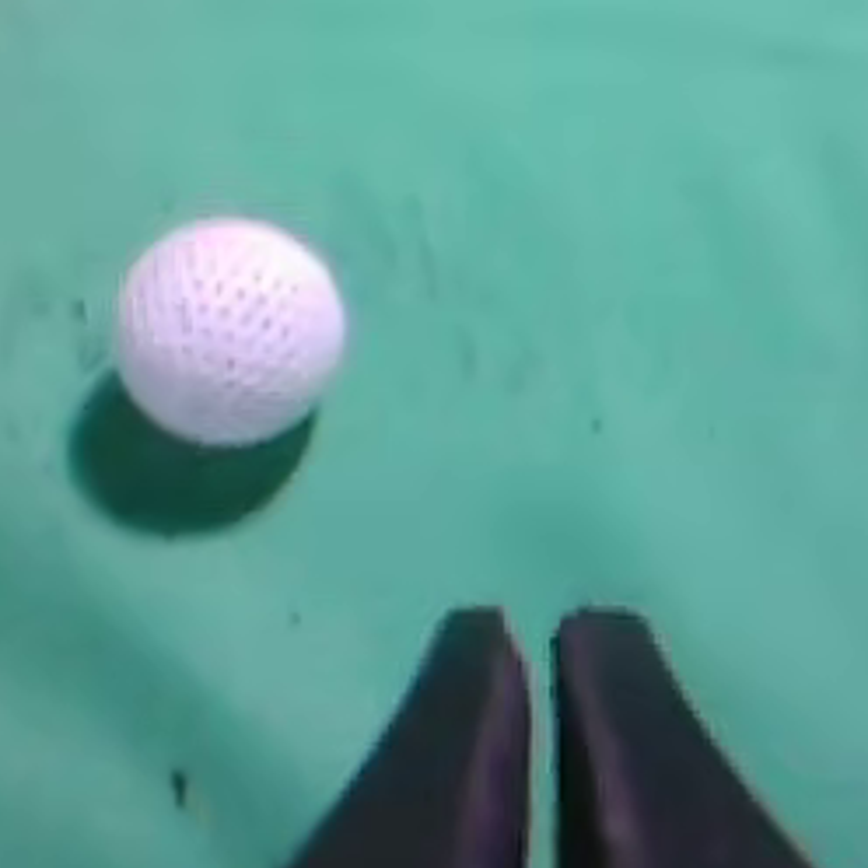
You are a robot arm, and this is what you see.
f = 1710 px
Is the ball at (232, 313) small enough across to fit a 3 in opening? Yes.
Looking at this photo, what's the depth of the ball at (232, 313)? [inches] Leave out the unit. 11.1
